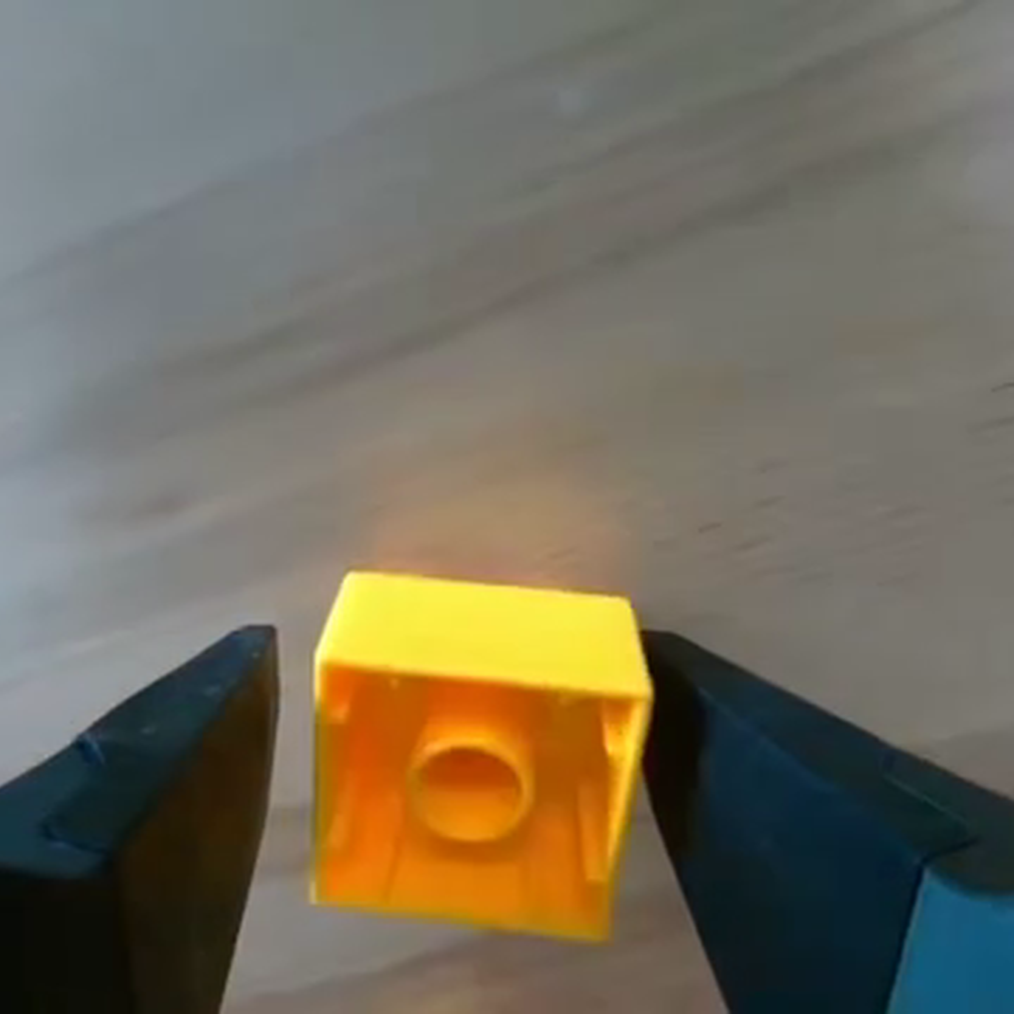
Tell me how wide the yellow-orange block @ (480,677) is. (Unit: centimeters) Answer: Somewhere near 3.1 centimetres.
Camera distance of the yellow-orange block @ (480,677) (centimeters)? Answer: Approximately 8.8 centimetres.
